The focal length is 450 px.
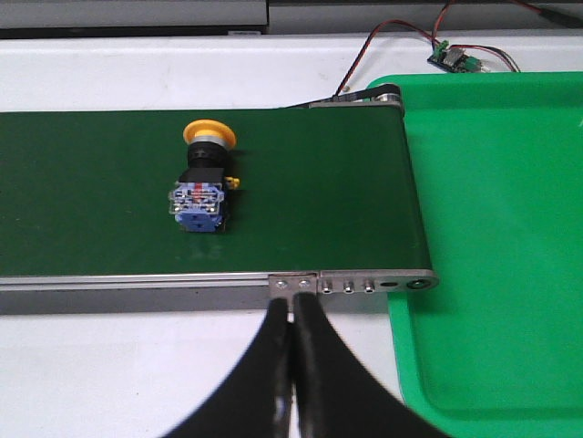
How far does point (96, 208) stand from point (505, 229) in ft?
1.09

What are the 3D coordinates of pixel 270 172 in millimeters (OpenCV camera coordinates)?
(-14, -27, 343)

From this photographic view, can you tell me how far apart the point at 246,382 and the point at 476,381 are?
0.993 feet

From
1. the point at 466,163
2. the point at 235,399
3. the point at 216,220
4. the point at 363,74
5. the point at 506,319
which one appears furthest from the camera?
the point at 363,74

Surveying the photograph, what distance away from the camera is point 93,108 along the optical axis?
0.47m

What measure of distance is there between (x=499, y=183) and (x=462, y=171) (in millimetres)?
34

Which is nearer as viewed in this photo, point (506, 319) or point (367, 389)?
point (367, 389)

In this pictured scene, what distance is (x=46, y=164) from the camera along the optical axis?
348mm

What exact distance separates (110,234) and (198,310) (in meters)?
0.09

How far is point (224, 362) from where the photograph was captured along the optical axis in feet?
1.11

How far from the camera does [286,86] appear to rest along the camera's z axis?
1.604 feet

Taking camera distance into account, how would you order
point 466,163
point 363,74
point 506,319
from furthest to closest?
point 363,74 → point 466,163 → point 506,319

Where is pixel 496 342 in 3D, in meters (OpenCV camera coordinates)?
(0.155, 0.100, 0.338)

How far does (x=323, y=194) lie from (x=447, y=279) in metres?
0.13

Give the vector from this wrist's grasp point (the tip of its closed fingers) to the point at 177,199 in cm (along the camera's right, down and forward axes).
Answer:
(-7.7, -3.8, 18.0)

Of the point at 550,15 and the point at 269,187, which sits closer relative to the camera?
the point at 269,187

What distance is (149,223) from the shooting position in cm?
32.0

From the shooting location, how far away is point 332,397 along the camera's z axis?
0.07 metres

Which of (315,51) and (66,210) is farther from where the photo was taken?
(315,51)

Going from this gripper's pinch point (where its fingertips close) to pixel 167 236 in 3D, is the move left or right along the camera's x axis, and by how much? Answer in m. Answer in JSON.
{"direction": "left", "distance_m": 0.088}

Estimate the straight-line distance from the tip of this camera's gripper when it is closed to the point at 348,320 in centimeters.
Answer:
24.7

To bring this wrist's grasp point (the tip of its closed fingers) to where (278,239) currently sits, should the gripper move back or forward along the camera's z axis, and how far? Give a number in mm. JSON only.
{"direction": "forward", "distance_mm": 196}

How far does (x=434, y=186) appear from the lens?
0.41 metres

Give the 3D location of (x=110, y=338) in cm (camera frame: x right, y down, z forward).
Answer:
(-13.7, 10.0, 34.8)

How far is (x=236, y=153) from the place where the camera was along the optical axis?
1.157 ft

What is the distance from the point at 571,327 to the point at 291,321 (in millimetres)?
327

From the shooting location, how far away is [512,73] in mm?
448
